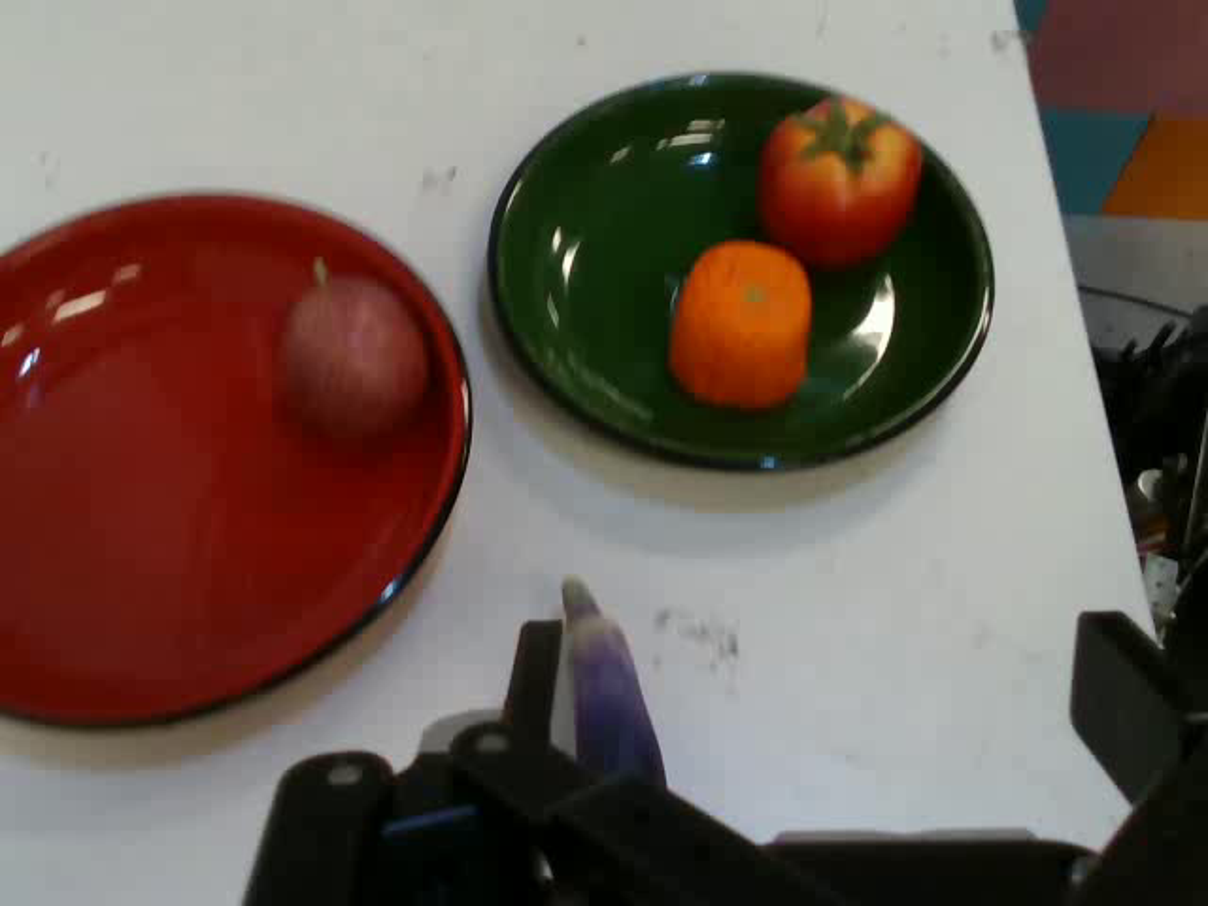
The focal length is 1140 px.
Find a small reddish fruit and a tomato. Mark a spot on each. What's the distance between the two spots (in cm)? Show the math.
Small reddish fruit: pixel (350, 357), depth ≈ 45.4 cm
Tomato: pixel (838, 176), depth ≈ 49.5 cm
Difference in the image plane ≈ 21.8 cm
Depth difference = 49.5 - 45.4 = 4.1 cm
Total distance = sqrt(difference in the image plane^2 + depth difference^2) = sqrt(21.8^2 + 4.1^2) = 22.2 cm
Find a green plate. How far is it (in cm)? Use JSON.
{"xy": [604, 246], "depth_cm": 54.8}
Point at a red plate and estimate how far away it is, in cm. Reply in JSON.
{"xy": [114, 565], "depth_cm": 46.1}
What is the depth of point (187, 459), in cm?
48.6
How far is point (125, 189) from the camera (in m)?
0.57
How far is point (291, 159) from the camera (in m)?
0.58
